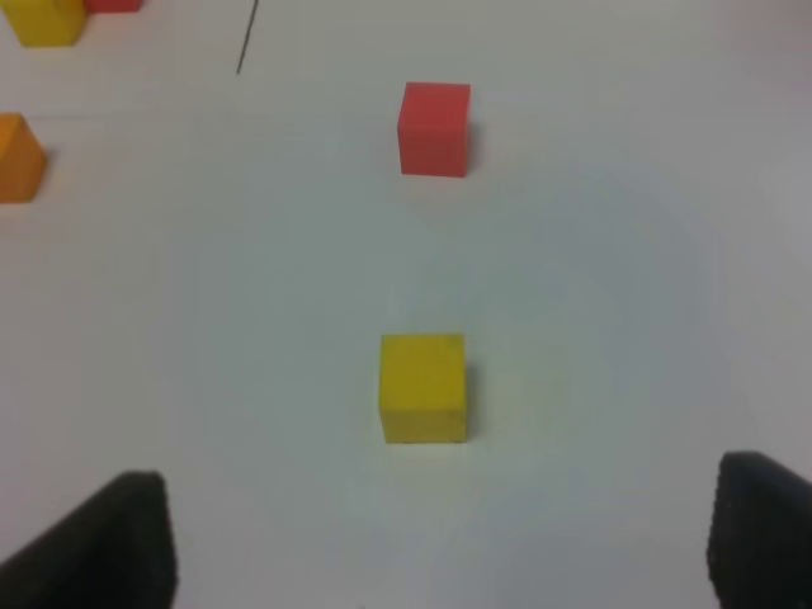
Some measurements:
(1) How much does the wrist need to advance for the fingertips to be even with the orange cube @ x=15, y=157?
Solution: Approx. 378 millimeters.
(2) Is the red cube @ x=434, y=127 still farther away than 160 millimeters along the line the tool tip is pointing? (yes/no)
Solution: Yes.
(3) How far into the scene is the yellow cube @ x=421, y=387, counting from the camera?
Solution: Approx. 352 millimeters.
